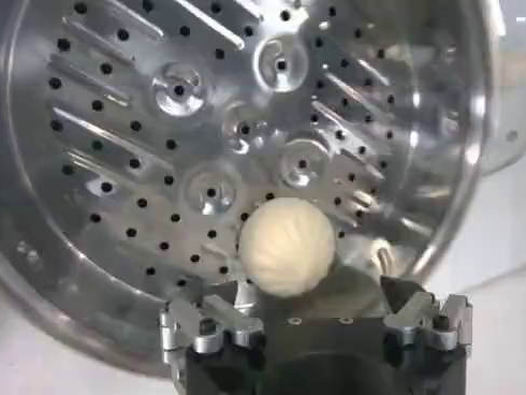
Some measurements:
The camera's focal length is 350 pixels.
1. What's the z-distance of the smooth cream-white baozi bun at pixel (287, 243) from the camera? Roughly is fine.
24 centimetres
2. Before I do anything, I need to know how wide the smooth cream-white baozi bun at pixel (287, 243) is. Roughly is fine.
7 centimetres
